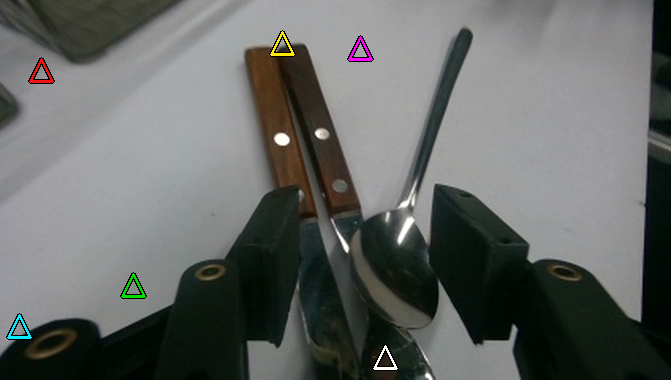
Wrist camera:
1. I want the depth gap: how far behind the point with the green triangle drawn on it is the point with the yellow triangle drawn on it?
7.0cm
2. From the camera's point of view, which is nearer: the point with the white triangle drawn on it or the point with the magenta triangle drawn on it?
the point with the white triangle drawn on it
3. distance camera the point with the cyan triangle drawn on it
11.1cm
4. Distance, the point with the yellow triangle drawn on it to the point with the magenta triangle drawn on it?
4.4cm
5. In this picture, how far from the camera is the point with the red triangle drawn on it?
16.4cm
